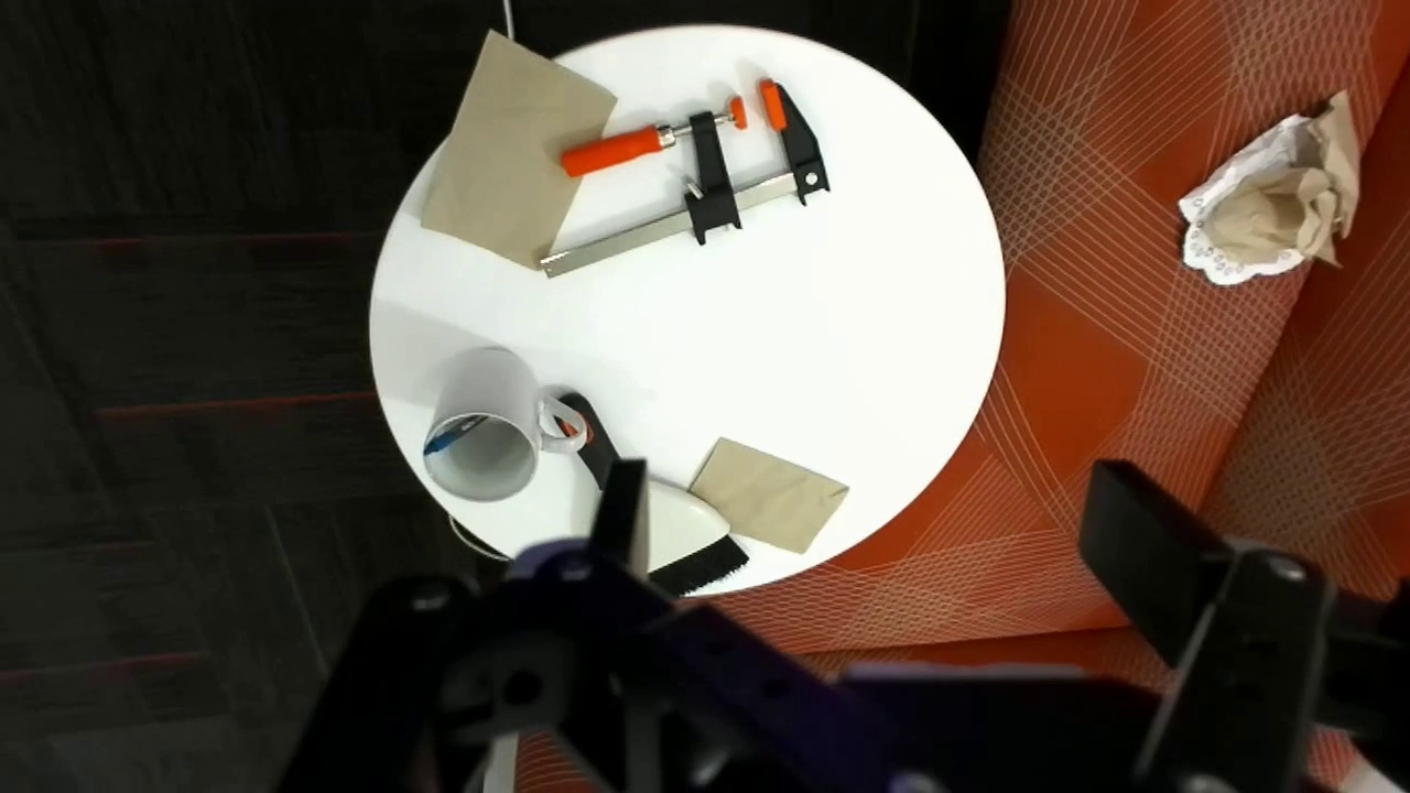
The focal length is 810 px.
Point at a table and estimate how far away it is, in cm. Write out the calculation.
Location: (847, 351)
Endpoints: (386, 241), (995, 365)
Size in pixels = sqrt((995 - 386)^2 + (365 - 241)^2) = 621 px
Actual size: about 59.3 cm
Distance from the camera = focal length * actual size / size in pixels = 810 * 59.3 / 621 = 77.3 cm
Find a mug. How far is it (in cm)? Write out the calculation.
Location: (487, 380)
Endpoints: (426, 470), (539, 385)
Size in pixels = sqrt((539 - 426)^2 + (470 - 385)^2) = 141 px
Actual size: about 12.1 cm
Distance from the camera = focal length * actual size / size in pixels = 810 * 12.1 / 141 = 69.5 cm
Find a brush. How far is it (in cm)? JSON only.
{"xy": [685, 524], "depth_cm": 84.0}
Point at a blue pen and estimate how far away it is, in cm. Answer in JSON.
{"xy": [454, 433], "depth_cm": 66.2}
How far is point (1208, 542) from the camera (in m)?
0.127
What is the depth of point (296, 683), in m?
1.829
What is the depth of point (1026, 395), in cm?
117.5
